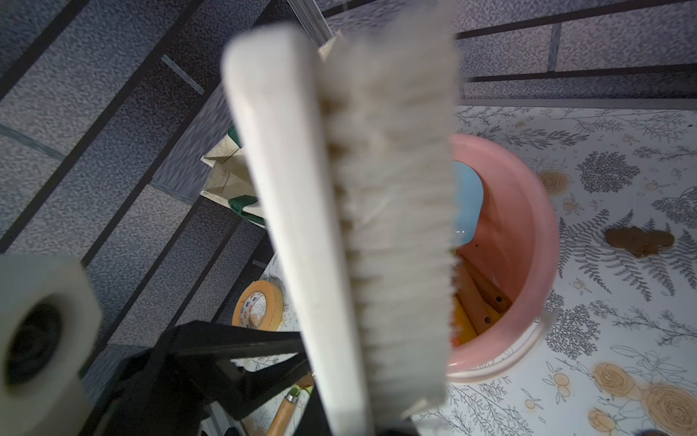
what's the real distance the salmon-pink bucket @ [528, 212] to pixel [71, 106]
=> 57.7 cm
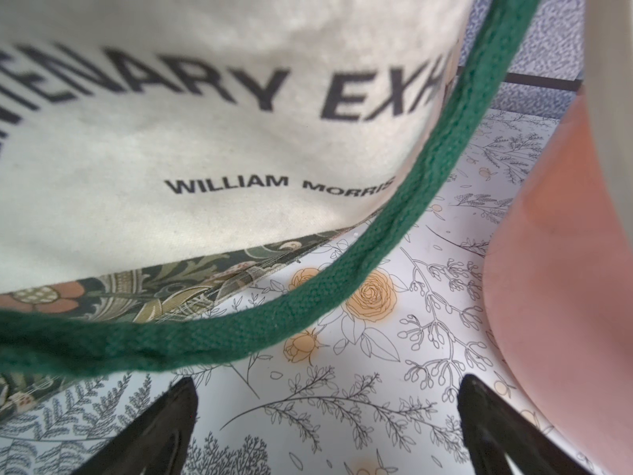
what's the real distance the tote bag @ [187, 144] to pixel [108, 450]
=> 7.4 cm
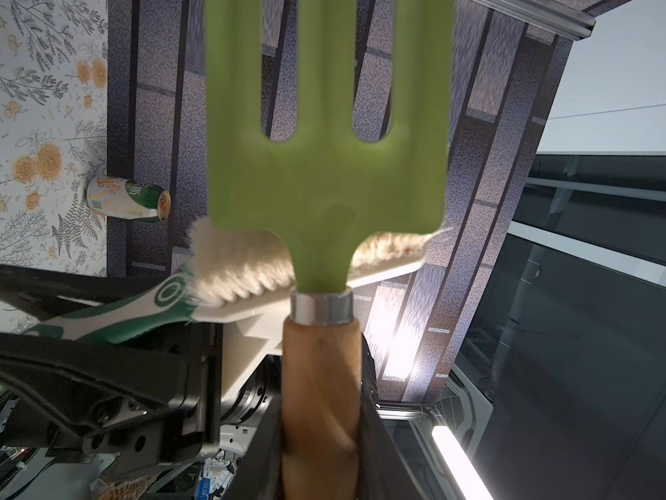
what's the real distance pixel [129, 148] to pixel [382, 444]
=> 69.5 cm
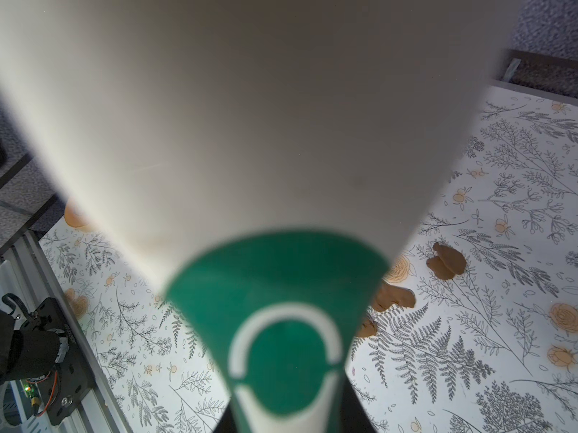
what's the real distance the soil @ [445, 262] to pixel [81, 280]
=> 61.0 cm
